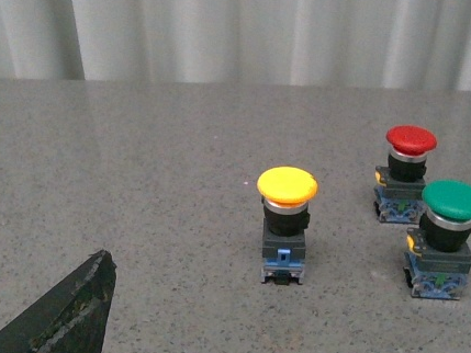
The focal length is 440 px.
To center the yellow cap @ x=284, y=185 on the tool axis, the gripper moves 0.01 meters to the right and 0.08 meters down.
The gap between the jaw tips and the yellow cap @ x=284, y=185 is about 0.18 meters.
